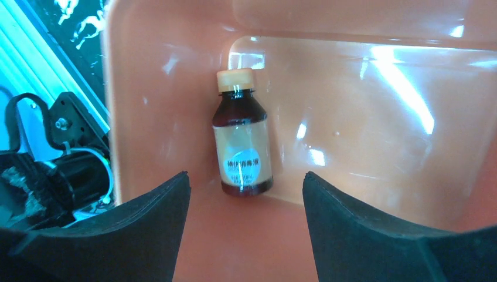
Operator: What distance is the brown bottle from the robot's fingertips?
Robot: around 5.3 centimeters
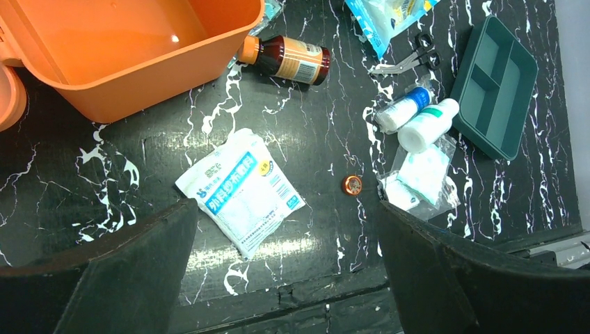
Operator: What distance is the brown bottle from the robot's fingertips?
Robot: around 22.0 centimeters
